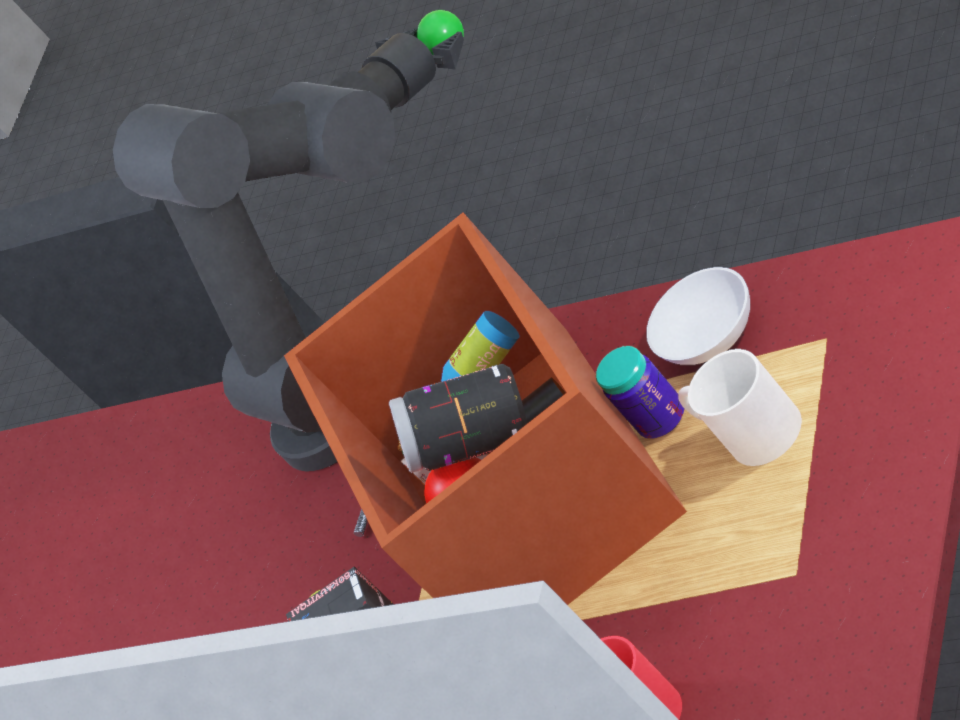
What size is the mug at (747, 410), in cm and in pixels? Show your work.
Real size ≈ 12.6 cm
Endpoints: (702, 366), (787, 449)
Size in pixels = √((787 - 702)² + (449 - 366)²) = 119 px
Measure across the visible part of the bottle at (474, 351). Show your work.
Real size ≈ 4.3 cm
Endpoints: (462, 342), (493, 365)
Size in pixels = √((493 - 462)² + (365 - 342)²) = 39 px
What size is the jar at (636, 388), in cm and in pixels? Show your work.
Real size ≈ 10.9 cm
Endpoints: (607, 354), (671, 429)
Size in pixels = √((671 - 607)² + (429 - 354)²) = 99 px
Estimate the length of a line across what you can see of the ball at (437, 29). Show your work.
Real size ≈ 5.1 cm
Endpoints: (421, 39), (457, 18)
Size in pixels = √((457 - 421)² + (39 - 18)²) = 42 px
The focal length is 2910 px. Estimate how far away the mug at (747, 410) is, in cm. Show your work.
Distance from the camera = focal length · real size / size in pixels = 2910 · 12.6 / 119 = 308.1 cm
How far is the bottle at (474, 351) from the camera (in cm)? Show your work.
Distance from the camera = focal length · real size / size in pixels = 2910 · 4.3 / 39 = 320.8 cm
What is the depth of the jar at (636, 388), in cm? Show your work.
Distance from the camera = focal length · real size / size in pixels = 2910 · 10.9 / 99 = 320.4 cm
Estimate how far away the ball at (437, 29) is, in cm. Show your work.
Distance from the camera = focal length · real size / size in pixels = 2910 · 5.1 / 42 = 353.4 cm
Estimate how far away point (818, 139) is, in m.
4.504
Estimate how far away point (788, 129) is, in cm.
455.9
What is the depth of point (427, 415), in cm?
302.5
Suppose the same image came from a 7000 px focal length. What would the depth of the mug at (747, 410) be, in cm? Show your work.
Distance from the camera = focal length · real size / size in pixels = 7000 · 12.6 / 119 = 741.2 cm
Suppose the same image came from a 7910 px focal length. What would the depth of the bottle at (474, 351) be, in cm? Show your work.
Distance from the camera = focal length · real size / size in pixels = 7910 · 4.3 / 39 = 872.1 cm
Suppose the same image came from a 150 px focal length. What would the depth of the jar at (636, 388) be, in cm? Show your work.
Distance from the camera = focal length · real size / size in pixels = 150 · 10.9 / 99 = 16.5 cm
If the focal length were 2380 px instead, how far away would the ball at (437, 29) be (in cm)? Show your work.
Distance from the camera = focal length · real size / size in pixels = 2380 · 5.1 / 42 = 289.0 cm
